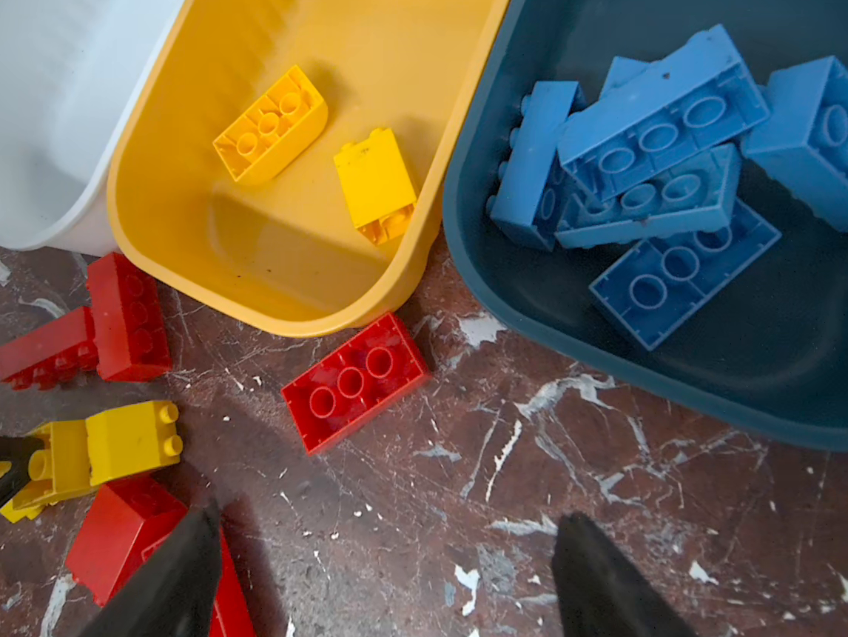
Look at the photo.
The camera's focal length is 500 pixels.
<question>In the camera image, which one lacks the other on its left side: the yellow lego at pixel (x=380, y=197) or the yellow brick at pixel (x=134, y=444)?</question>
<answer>the yellow brick</answer>
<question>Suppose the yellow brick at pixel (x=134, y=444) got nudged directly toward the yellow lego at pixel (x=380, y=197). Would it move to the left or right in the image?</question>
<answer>right</answer>
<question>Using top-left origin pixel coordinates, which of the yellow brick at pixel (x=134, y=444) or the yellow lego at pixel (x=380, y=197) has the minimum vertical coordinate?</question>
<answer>the yellow lego</answer>
